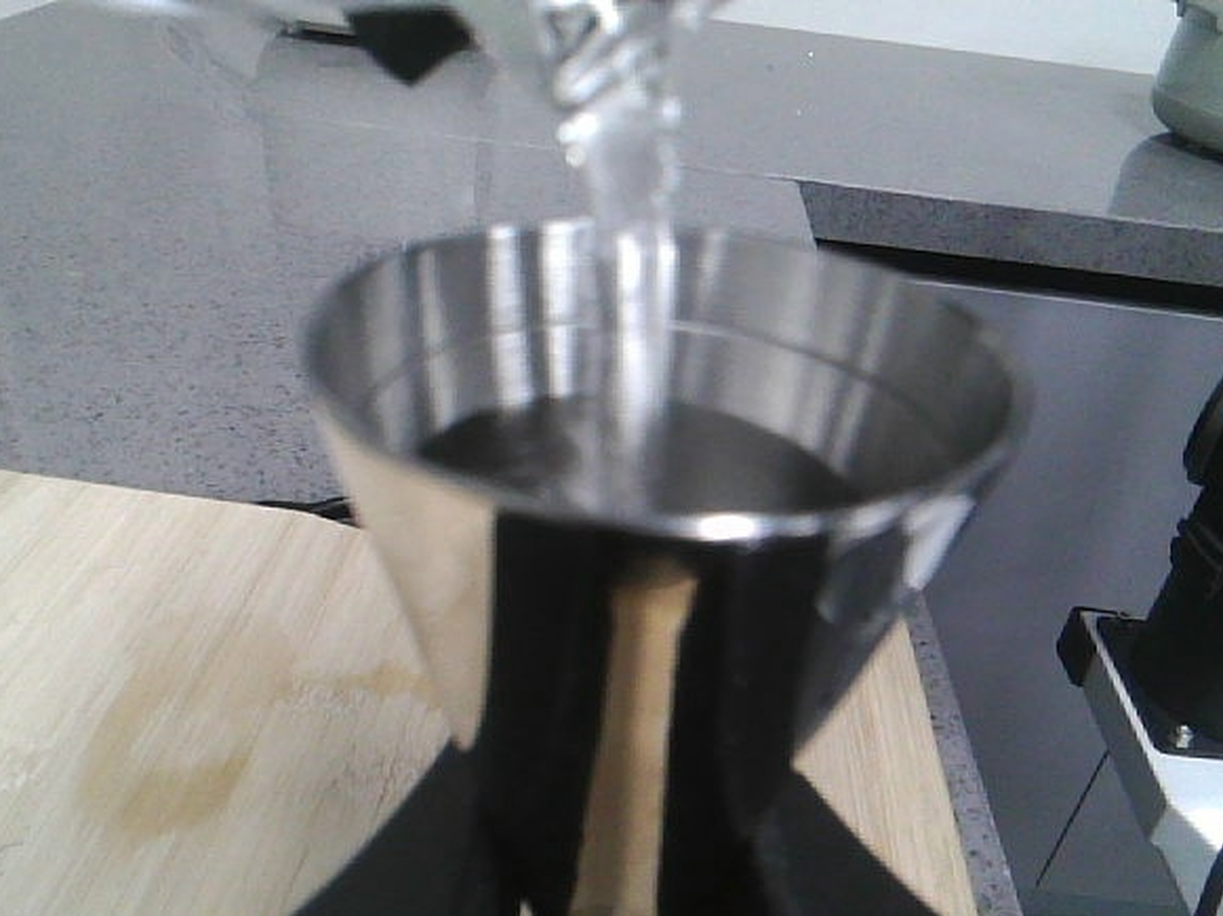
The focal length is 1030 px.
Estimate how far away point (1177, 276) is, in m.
0.746
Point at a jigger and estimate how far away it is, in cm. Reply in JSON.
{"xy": [634, 653], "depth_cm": 5.6}
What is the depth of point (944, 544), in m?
0.062
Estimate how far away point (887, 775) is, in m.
0.249
